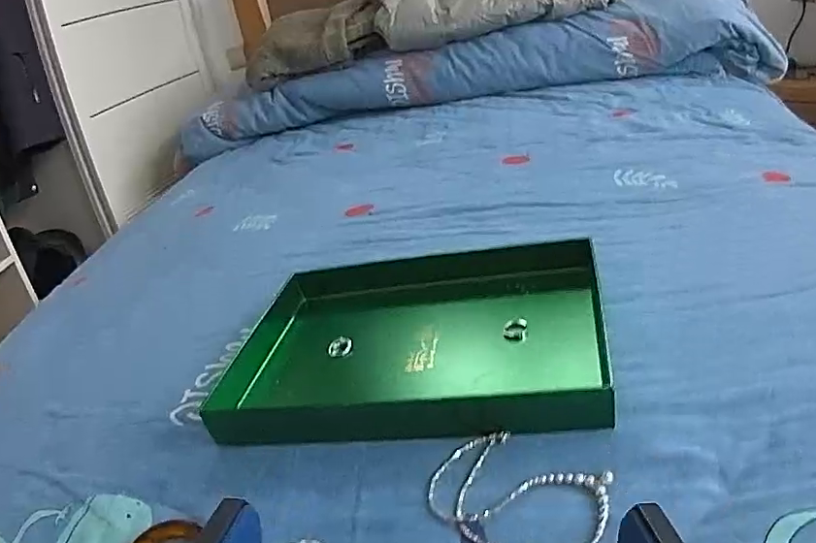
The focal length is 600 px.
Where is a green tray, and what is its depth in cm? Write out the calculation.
Location: (461, 341)
Edges: (228, 366), (604, 332)
Size in the image = √((604 - 228)² + (366 - 332)²) = 378 px
Actual size ≈ 31.1 cm
Depth = focal length × actual size / size in the image = 600 × 31.1 / 378 = 49.4 cm
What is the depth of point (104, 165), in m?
1.485
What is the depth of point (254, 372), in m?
0.506
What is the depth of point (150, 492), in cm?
41.8
